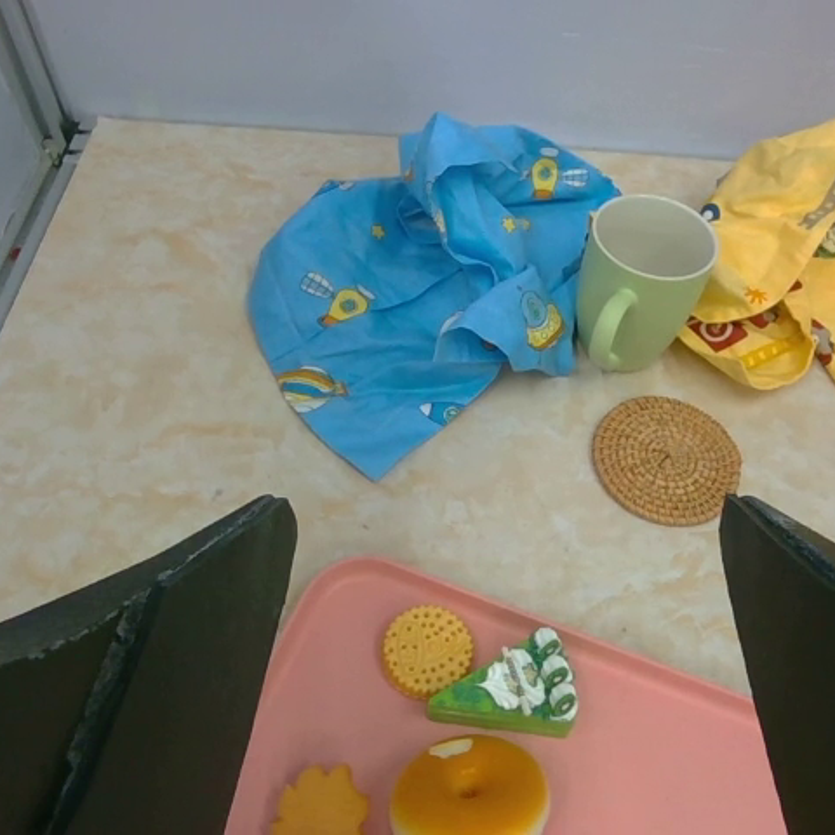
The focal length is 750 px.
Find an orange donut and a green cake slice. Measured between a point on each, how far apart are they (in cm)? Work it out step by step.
Orange donut: pixel (468, 787), depth ≈ 32.9 cm
Green cake slice: pixel (515, 694), depth ≈ 35.5 cm
Offset across the image ≈ 3.8 cm
Depth offset = 35.5 - 32.9 = 2.6 cm
Distance = √(offset across the image² + depth offset²) = √(3.8² + 2.6²) = 4.6 cm
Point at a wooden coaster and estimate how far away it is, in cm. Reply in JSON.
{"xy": [668, 460], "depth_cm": 49.0}
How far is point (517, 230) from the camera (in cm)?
52.2
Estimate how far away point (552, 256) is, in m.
0.593
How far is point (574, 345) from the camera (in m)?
0.543
